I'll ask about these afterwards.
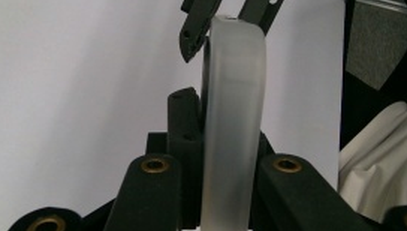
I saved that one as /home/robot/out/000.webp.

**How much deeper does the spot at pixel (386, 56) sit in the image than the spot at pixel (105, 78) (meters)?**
0.745 m

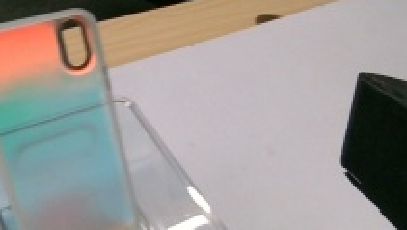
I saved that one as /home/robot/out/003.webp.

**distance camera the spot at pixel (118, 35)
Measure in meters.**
0.455 m

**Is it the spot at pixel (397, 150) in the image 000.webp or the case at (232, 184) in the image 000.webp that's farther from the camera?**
the spot at pixel (397, 150) in the image 000.webp

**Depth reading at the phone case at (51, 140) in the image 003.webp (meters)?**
0.234 m

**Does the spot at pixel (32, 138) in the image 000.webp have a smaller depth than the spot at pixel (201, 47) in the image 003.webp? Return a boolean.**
true

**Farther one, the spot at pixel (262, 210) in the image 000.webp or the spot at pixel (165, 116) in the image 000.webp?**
the spot at pixel (165, 116) in the image 000.webp

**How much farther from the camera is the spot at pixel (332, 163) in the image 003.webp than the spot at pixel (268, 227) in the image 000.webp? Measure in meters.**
0.289 m

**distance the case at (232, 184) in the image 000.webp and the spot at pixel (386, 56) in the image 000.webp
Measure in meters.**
1.142 m

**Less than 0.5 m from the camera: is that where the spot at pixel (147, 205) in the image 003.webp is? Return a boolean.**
true

